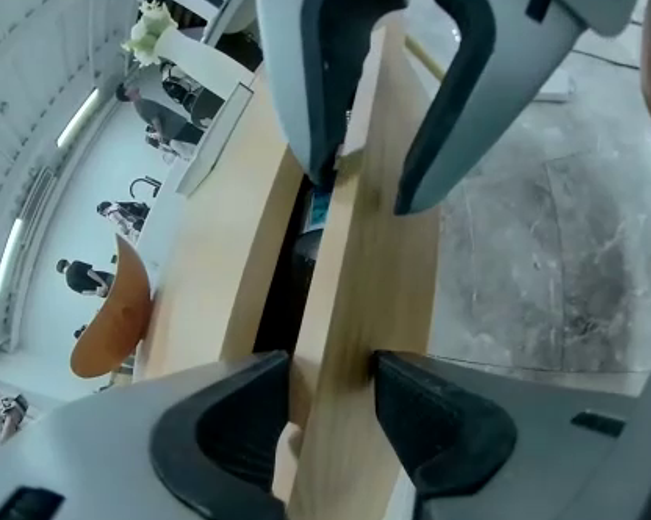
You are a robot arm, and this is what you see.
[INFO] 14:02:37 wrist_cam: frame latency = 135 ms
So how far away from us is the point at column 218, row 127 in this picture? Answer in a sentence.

That's 293 millimetres.

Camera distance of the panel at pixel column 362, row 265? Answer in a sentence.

That's 105 millimetres.

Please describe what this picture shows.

Grey gripper jaws with black pads are positioned around the front of a partly open wooden drawer, in a sideways view of a bright room with a concrete-like floor and several people in the background.

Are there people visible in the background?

Yes, there are several.

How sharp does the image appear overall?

Somewhat soft and slightly blurry.

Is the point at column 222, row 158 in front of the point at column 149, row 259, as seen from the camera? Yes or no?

Yes.

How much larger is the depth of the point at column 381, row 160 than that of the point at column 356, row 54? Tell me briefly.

Roughly 39 millimetres.

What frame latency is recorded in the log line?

135 ms

